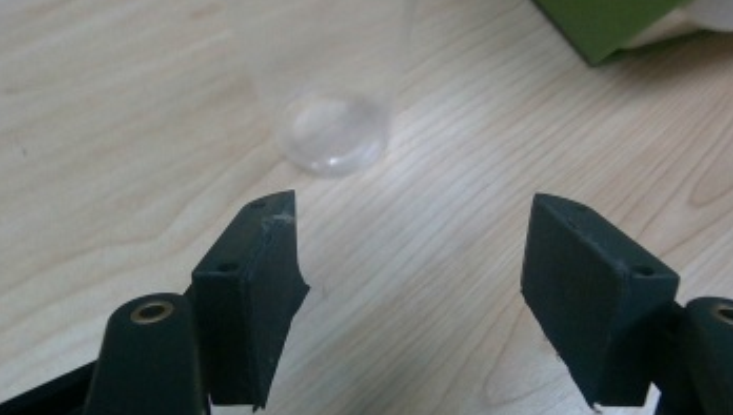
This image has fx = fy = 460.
- more distant: the surface at <194, 34> or the surface at <603, 321>: surface at <194, 34>
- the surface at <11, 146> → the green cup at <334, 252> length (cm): No green cup visible
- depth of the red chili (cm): Not in the image
- the surface at <152, 95> / the surface at <150, 102> distance (cm): 0.4
- cup (x, y): <331, 108>
